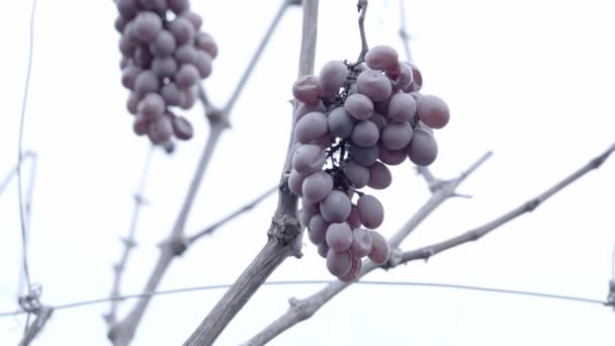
The pale grape at pixel (x=422, y=148) is roughly 0.018 m across.
The width across the grape bunch at pixel (x=357, y=151) works out to 0.069 m.
The grape bunch at pixel (x=357, y=151) lies at a distance from the thin twig at pixel (x=128, y=239) of about 0.401 m.
